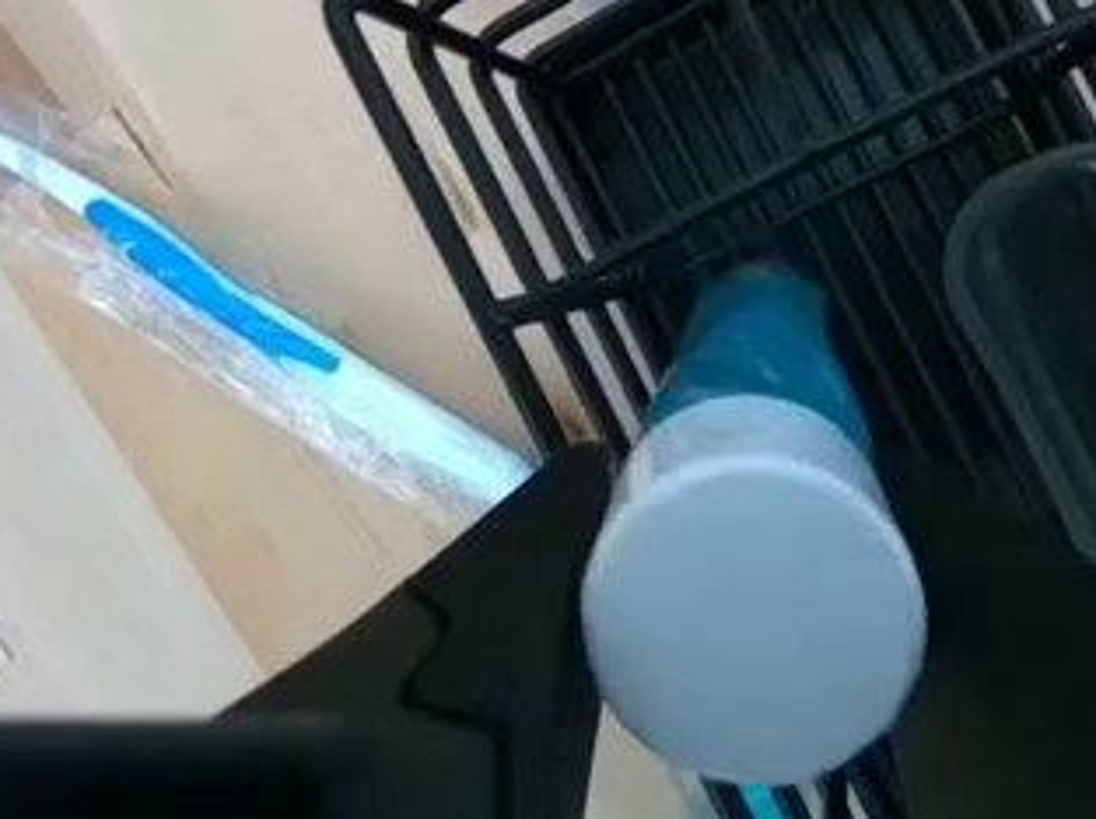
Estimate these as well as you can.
Edge to edge, the white cap @ (751, 554) spans 2.2 centimetres.
The distance between the camera and the white cap @ (751, 554) comes out to 7.2 centimetres.
